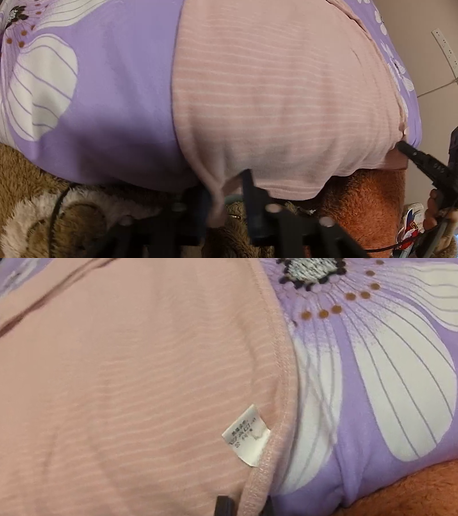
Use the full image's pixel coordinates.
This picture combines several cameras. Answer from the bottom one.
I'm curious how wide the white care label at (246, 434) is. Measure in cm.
1.7cm
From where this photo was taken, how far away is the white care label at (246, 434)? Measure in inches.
4.7in
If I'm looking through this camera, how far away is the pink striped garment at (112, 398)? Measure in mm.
151mm
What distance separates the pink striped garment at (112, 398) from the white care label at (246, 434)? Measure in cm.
8.3cm
